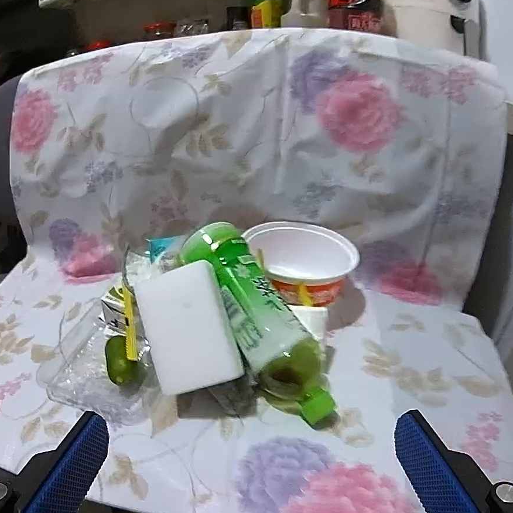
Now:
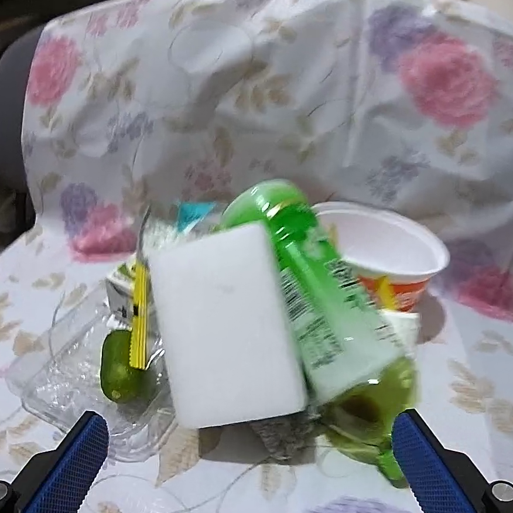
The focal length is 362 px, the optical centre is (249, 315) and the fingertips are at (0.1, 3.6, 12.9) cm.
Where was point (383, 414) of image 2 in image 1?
[304, 379]
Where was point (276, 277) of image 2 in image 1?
[218, 294]
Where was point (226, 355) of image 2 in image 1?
[189, 346]
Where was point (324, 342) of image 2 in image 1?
[252, 333]
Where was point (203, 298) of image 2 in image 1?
[171, 312]
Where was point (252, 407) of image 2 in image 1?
[208, 378]
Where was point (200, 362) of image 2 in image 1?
[173, 352]
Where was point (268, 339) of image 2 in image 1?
[215, 334]
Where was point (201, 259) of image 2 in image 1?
[168, 286]
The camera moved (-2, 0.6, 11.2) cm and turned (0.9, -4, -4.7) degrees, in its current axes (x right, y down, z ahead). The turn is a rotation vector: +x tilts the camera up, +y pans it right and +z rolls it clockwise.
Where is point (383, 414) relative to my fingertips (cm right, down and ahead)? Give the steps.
Same point in image 1: (304, 379)
Lens distortion: too large to triangulate
Depth by eye ≈ 20.0 cm
Right of the camera ≈ 8.1 cm
Down from the camera ≈ 5.9 cm
From the fingertips = (right, down, depth) - fingertips = (8.1, 5.9, 20.0) - (0.1, 3.6, 12.9) = (8.0, 2.3, 7.1) cm
Would the fingertips close on that exact spot? no
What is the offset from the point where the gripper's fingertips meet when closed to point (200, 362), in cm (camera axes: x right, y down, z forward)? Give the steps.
Same point in image 1: (173, 352)
Lens distortion: small
Corrected for the turn = (173, 352) rotated by (-0.9, 4, 4.7) degrees = (196, 352)
Shift in y = 352 - 362 = -10 px
Pixels from centre = 352 - 315 = 37 px
Depth = (focal length * move down - pixels from centre * move ahead) / shift = (362 * 0.6 - 37 * 11.2) / (-10) = (217.2 - 414.4) / (-10) = -197.2 / (-10) = 19.7 cm
Right of the camera = (x - centre x) * depth / focal length = (200 - 249) * 19.7 / 362 = -2.7 cm
Down from the camera = (y - centre y) * depth / focal length = (362 - 315) * 19.7 / 362 = 2.6 cm
From the fingertips = (right, down, depth) - fingertips = (-2.7, 2.6, 19.7) - (0.1, 3.6, 12.9) = (-2.8, -1.0, 6.8) cm
Would the fingertips close on that exact spot? no
